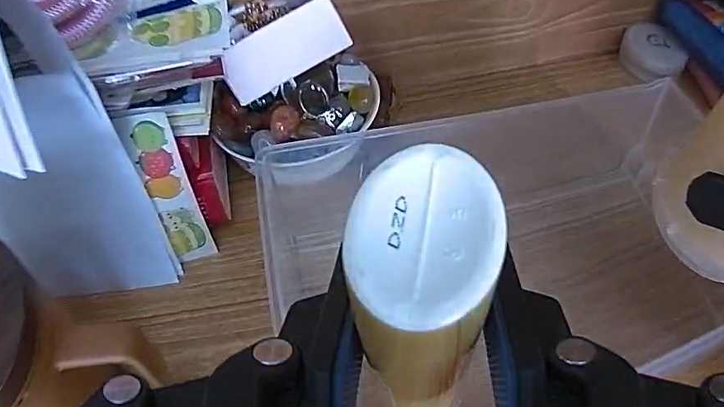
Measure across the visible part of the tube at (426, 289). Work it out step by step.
Actual size: about 2.5 cm
Edge pixels: (342, 265), (491, 308)
Size in pixels = sqrt((491 - 342)^2 + (308 - 265)^2) = 155 px
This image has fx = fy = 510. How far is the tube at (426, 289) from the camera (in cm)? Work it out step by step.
Distance from the camera = focal length * actual size / size in pixels = 510 * 2.5 / 155 = 8.2 cm
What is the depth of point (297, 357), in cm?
7.5
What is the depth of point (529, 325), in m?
0.09
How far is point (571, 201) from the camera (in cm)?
32.3
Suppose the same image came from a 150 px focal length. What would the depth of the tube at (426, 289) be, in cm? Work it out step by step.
Distance from the camera = focal length * actual size / size in pixels = 150 * 2.5 / 155 = 2.4 cm
